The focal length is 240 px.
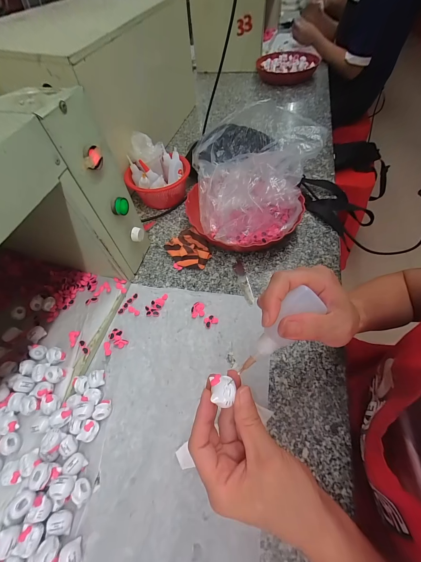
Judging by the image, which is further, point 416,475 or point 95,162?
point 95,162

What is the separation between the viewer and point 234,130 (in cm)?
56.7

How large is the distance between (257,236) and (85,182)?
0.31 metres

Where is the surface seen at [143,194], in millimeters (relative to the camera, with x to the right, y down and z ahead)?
(-158, -202, 554)

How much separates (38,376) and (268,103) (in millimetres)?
702

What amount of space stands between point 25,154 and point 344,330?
1.104 ft

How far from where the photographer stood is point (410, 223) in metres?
1.09

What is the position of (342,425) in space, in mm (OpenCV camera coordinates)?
(177, 194, 316)

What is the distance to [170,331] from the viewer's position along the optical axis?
0.41 metres

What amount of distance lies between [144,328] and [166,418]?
5.81 inches

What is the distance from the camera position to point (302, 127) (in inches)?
22.04

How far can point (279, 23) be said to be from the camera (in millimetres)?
1357

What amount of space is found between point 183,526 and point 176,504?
21 mm

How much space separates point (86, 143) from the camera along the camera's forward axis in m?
0.30

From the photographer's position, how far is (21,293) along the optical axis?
0.45 meters

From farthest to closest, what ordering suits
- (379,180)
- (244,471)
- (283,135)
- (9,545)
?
(379,180) > (283,135) > (9,545) > (244,471)

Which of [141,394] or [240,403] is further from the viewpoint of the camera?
[141,394]

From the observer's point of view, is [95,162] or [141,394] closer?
[95,162]

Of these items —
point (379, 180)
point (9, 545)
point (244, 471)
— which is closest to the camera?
point (244, 471)

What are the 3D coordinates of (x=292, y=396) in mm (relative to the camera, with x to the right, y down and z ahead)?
(118, 166, 339)

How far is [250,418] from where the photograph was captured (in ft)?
0.62

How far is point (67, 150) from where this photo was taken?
276 millimetres

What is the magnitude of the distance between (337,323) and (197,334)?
0.25 metres
